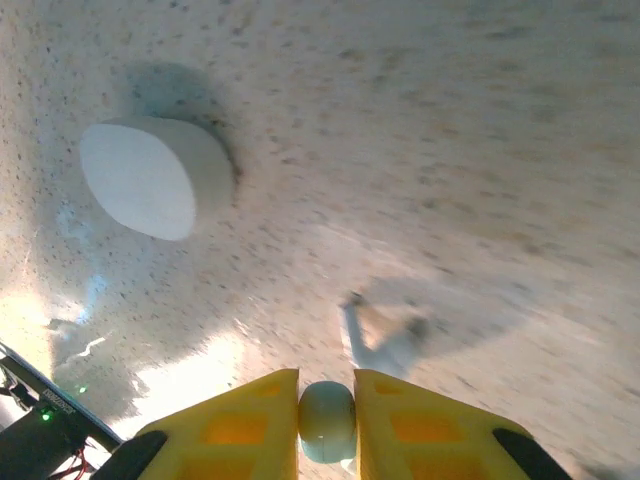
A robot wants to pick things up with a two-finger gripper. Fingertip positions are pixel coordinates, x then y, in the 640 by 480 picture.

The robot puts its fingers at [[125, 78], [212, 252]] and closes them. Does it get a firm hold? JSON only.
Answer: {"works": true}

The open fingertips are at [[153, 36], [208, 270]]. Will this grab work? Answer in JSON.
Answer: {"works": true}

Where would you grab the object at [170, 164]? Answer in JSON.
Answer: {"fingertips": [[158, 78], [186, 239]]}

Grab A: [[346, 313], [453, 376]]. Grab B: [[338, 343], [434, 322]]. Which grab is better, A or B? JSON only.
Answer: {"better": "B", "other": "slips"}

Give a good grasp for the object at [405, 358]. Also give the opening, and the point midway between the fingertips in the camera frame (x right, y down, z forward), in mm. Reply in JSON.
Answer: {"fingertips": [[370, 368], [390, 301]], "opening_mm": 34, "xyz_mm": [21, 33, 138]}

